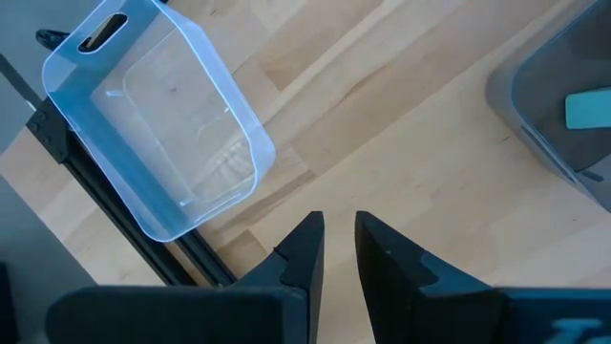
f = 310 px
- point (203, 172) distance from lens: 0.36 m
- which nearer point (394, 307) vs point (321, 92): Point (394, 307)
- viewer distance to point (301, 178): 0.34 m
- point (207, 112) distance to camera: 0.34 m
